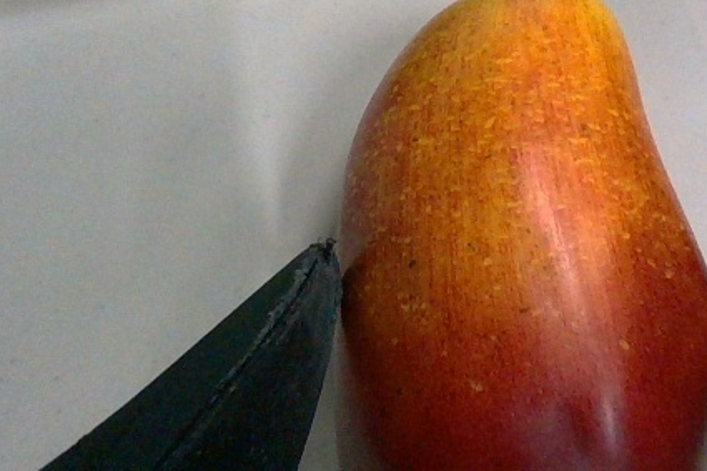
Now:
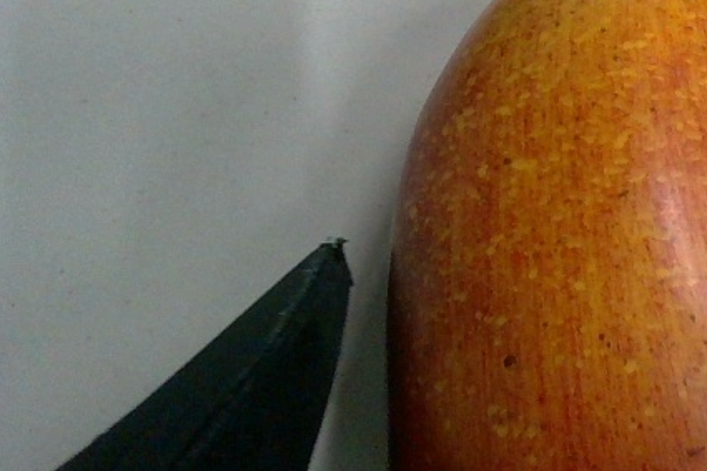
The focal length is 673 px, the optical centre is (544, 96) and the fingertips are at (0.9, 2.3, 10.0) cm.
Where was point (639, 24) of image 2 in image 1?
[509, 46]
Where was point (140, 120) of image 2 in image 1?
[141, 136]
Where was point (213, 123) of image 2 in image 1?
[202, 136]
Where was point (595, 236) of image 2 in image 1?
[469, 183]
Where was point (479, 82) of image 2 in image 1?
[400, 89]
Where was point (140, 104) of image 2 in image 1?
[141, 122]
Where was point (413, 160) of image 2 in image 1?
[355, 146]
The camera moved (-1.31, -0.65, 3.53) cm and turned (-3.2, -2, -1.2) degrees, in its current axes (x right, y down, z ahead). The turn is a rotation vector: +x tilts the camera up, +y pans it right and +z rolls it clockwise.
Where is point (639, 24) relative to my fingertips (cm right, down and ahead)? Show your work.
Match in image 1: (509, 46)
Lens distortion: small
Without the rotation = (509, 46) rotated by (3.2, 2, 1.2) degrees = (534, 8)
Shift in x = 534 − 639 = -105 px
Pixels from centre = 534 − 544 = -10 px
Depth = (focal length × move right − pixels from centre × move ahead) ÷ shift = (673 × (-1.31) − (-10) × 3.53) ÷ (-105) = (-881.63 − (-35.3)) ÷ (-105) = -846.33 ÷ (-105) = 8.1 cm
Right of the camera = (x − centre x) × depth ÷ focal length = (639 − 544) × 8.1 ÷ 673 = 1.1 cm
Down from the camera = (y − centre y) × depth ÷ focal length = (24 − 96) × 8.1 ÷ 673 = -0.9 cm
From the fingertips = (right, down, depth) − fingertips = (1.1, -0.9, 8.1) − (0.9, 2.3, 10.0) = (0.2, -3.2, -1.9) cm
If I closed now, would that point be between the fingertips? no
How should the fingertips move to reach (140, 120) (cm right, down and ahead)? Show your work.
Match in image 1: (141, 136)
Lens distortion: small
Without the rotation = (141, 136) rotated by (3.2, 2, 1.2) degrees = (172, 90)
Shift in x = 172 − 140 = 32 px
Pixels from centre = 172 − 544 = -372 px
Depth = (focal length × move right − pixels from centre × move ahead) ÷ shift = (673 × (-1.31) − (-372) × 3.53) ÷ 32 = (-881.63 − (-1313.16)) ÷ 32 = 431.53 ÷ 32 = 13.5 cm
Right of the camera = (x − centre x) × depth ÷ focal length = (140 − 544) × 13.5 ÷ 673 = -8.1 cm
Down from the camera = (y − centre y) × depth ÷ focal length = (120 − 96) × 13.5 ÷ 673 = 0.5 cm
From the fingertips = (right, down, depth) − fingertips = (-8.1, 0.5, 13.5) − (0.9, 2.3, 10.0) = (-9.0, -1.8, 3.5) cm
If I closed now, would that point be between the fingertips? no
